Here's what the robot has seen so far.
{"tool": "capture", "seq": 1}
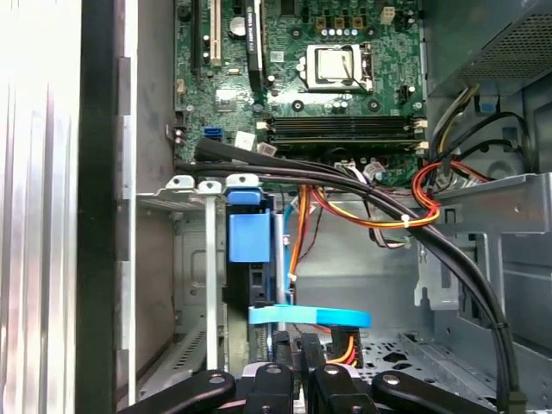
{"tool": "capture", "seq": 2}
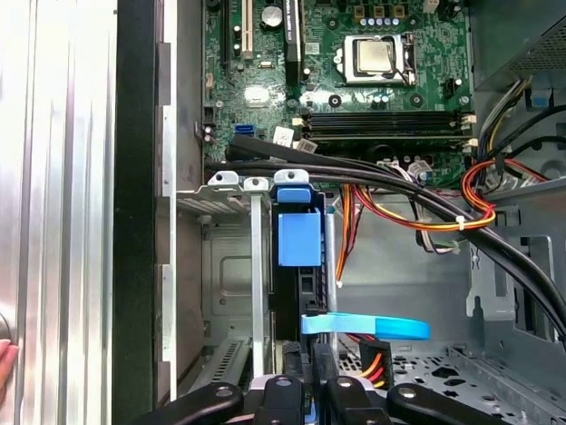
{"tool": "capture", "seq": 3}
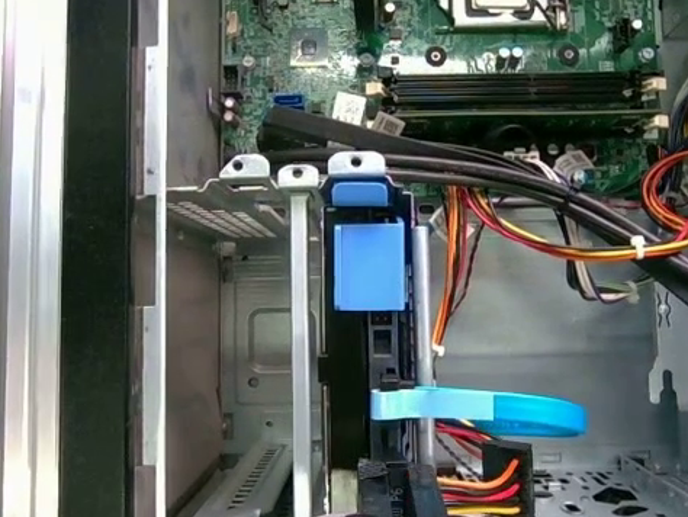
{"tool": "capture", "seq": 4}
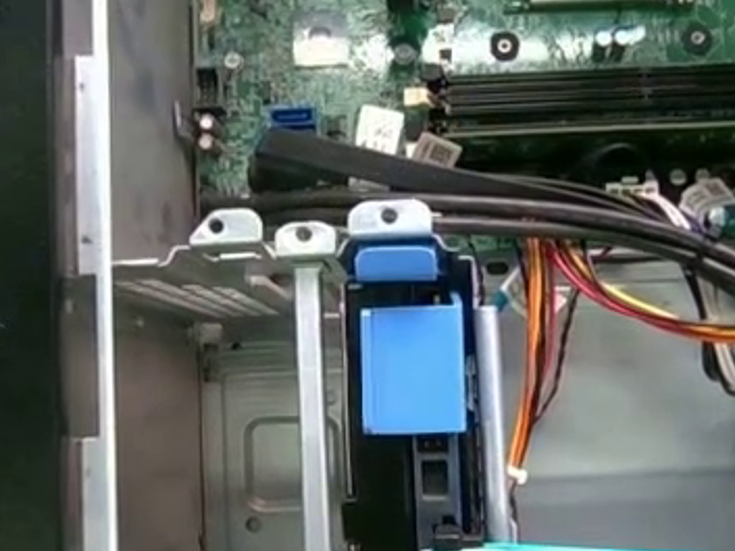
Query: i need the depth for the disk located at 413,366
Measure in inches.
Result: About 6.6 in.
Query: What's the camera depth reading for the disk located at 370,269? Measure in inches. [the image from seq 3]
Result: 6.8 in from the camera.
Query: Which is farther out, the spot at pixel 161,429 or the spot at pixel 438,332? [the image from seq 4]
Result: The spot at pixel 161,429 is further away.
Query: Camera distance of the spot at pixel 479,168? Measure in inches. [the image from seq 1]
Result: It's about 13.4 in away.
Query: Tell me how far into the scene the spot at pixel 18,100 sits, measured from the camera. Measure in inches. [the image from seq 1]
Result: Roughly 13.7 in from the viewpoint.
